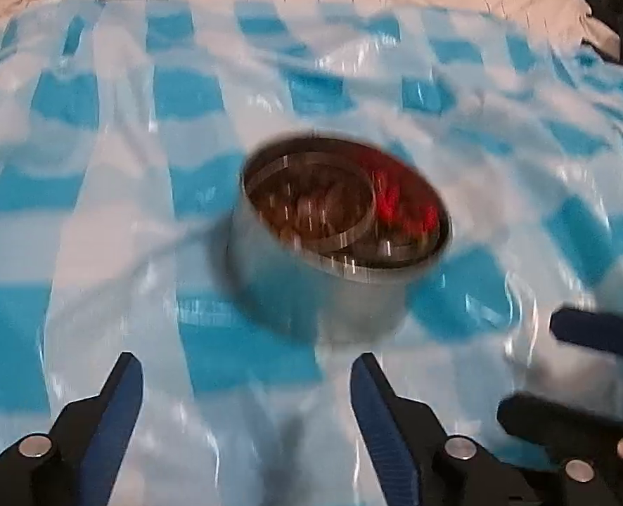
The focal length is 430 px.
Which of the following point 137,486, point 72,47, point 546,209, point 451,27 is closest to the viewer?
point 137,486

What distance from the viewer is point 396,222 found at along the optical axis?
195 millimetres

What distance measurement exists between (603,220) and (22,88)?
1.347 feet

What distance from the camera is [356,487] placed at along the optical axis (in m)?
0.145

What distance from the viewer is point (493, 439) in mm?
162

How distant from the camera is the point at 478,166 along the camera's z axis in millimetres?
278

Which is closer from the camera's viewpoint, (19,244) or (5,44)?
(19,244)

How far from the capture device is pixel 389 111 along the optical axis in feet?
1.138

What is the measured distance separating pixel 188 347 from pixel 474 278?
146mm

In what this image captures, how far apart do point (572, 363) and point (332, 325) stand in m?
0.133

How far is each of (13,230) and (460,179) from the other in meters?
0.265

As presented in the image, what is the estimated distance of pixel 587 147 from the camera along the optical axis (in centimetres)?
29.0

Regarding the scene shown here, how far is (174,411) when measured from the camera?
0.150m

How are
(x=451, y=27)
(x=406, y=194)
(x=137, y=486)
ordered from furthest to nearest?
(x=451, y=27) → (x=406, y=194) → (x=137, y=486)

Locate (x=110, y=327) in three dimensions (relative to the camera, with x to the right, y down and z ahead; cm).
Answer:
(-7.8, 3.0, 15.6)

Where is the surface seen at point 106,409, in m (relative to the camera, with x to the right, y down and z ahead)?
(-0.044, 0.035, 0.083)

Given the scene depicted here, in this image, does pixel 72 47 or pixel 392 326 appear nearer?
pixel 392 326

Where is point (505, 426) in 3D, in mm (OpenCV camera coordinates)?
(69, 58, 131)

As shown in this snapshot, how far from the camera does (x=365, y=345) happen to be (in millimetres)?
191

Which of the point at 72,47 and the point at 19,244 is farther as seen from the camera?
the point at 72,47

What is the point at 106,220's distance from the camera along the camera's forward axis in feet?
0.610

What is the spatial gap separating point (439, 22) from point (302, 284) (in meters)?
0.463

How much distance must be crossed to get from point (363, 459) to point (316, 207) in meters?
0.111
